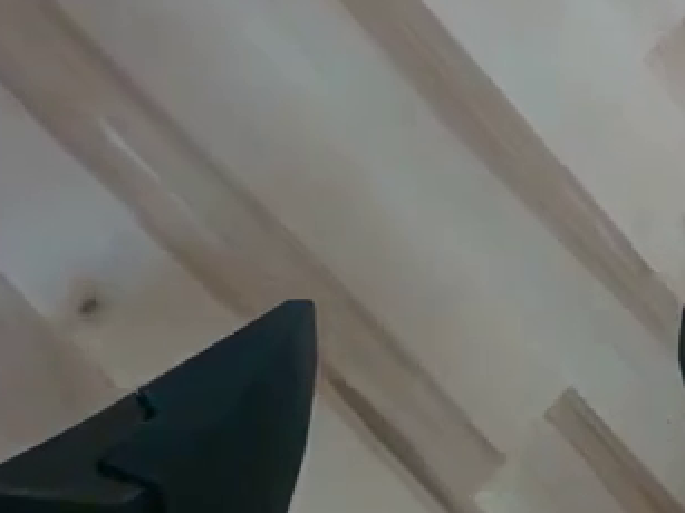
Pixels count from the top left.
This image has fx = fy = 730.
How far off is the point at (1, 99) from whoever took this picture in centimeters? 19.2 cm
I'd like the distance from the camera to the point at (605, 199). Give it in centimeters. 21.3 cm
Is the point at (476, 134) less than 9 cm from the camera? No
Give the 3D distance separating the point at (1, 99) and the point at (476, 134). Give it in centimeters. 12.4 cm
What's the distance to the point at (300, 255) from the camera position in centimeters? 20.2 cm
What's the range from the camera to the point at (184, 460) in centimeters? 6.4 cm
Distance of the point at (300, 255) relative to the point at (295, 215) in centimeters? 1.1 cm
